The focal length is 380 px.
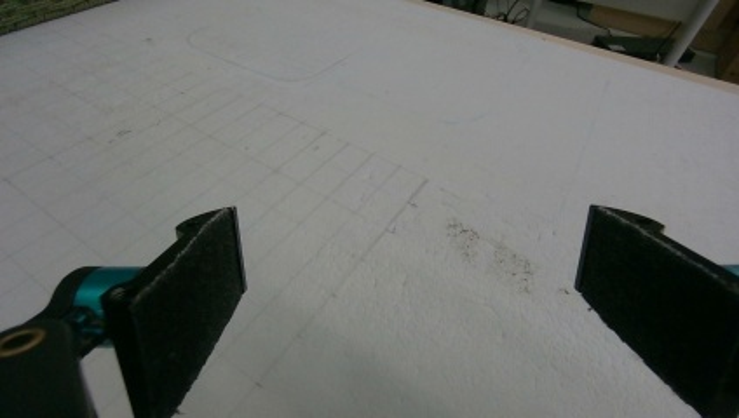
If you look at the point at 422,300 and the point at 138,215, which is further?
the point at 138,215

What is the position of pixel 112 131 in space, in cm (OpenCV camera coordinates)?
(-16.9, -5.1, 24.7)

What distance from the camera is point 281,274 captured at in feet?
0.588

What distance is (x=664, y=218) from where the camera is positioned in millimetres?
217

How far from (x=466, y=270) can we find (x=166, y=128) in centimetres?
21.3

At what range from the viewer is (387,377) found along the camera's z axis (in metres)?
0.149

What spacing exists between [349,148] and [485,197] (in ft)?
0.296

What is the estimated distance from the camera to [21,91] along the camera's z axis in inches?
10.81

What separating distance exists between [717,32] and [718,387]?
8.390 ft

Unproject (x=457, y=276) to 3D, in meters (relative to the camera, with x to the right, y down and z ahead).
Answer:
(0.043, 0.033, 0.184)

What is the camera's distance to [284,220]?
0.664 ft

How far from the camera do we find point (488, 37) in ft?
1.243

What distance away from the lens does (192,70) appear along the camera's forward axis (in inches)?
12.06

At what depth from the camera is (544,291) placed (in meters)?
0.180

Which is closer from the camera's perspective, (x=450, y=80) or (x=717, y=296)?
(x=717, y=296)

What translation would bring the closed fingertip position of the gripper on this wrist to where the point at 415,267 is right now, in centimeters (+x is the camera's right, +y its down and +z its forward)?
(1.4, 2.2, 7.3)

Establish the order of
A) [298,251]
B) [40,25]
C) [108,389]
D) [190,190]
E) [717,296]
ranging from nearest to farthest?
[717,296]
[108,389]
[298,251]
[190,190]
[40,25]

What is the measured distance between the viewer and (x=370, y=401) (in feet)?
0.469

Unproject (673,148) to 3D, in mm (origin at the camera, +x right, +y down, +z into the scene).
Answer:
(215, -42, 265)

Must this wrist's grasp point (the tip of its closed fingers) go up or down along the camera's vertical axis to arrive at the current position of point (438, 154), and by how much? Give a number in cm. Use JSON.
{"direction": "up", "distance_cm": 4.2}

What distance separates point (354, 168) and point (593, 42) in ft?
7.425

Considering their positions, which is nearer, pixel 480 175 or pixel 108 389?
pixel 108 389

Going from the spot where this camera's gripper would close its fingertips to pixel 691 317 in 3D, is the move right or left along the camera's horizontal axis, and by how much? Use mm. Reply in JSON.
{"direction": "right", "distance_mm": 48}

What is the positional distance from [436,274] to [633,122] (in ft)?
0.719

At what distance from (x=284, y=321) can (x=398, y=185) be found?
0.103m

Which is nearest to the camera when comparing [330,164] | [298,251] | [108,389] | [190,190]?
[108,389]

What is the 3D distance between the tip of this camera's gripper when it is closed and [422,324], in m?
0.071
